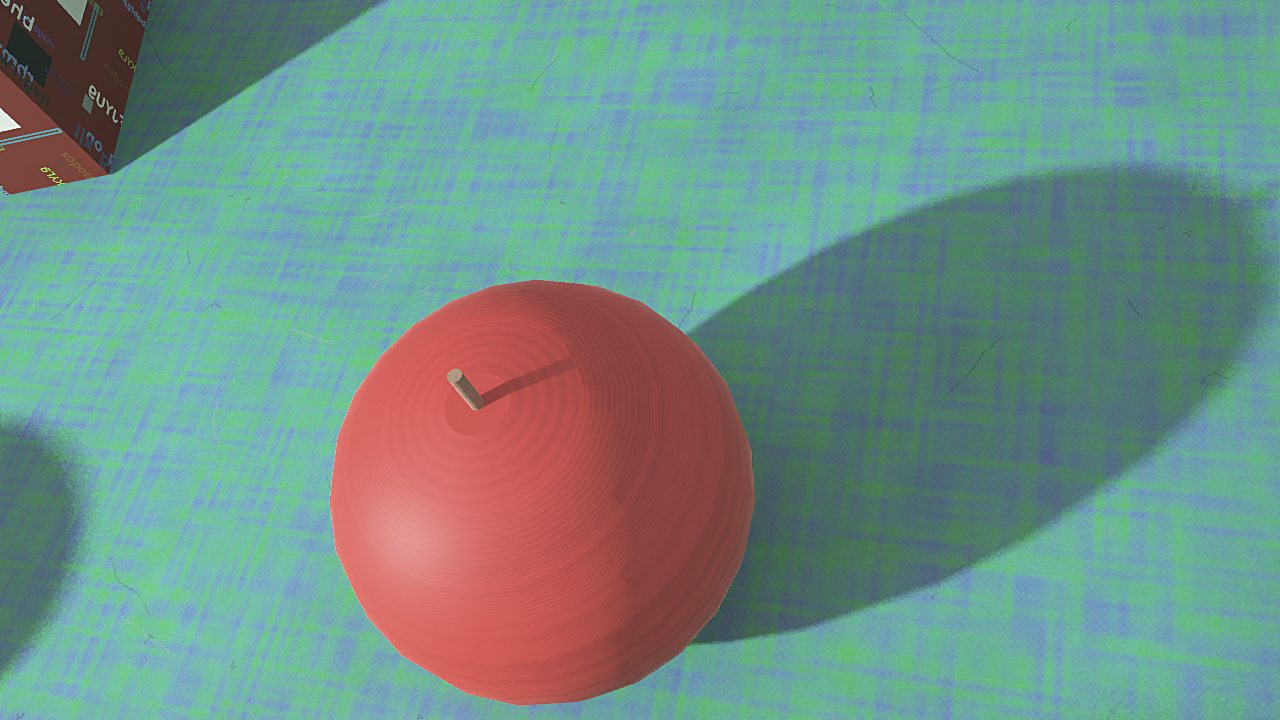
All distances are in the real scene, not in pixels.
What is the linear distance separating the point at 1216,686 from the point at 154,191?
0.31m

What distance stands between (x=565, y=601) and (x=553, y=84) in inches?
7.32

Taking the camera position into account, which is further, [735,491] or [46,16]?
[46,16]

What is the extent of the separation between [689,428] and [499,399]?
0.03 meters

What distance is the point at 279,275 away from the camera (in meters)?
0.31

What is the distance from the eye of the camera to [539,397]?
0.604 ft

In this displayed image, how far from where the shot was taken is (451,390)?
18.8 centimetres

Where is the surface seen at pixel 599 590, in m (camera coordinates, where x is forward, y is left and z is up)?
(0.181, 0.007, -0.038)

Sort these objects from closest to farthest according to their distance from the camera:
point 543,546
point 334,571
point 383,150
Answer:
point 543,546 → point 334,571 → point 383,150

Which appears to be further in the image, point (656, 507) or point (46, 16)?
point (46, 16)

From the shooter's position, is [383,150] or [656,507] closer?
[656,507]

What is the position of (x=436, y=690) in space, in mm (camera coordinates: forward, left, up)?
(242, 45, -72)

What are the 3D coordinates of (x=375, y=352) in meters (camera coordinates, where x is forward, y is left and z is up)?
(0.290, 0.069, 0.002)

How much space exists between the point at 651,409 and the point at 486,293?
0.04m

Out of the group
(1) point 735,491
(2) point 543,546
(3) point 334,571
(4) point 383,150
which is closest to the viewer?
(2) point 543,546

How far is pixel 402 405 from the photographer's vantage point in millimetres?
191

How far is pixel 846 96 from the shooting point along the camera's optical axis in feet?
0.96

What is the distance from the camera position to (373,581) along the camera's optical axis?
0.19 m

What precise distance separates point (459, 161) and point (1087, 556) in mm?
195

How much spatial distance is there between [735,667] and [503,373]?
0.09 meters

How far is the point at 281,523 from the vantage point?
0.892 feet

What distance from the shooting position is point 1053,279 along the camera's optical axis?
0.26 m

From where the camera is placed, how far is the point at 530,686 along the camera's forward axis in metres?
0.19
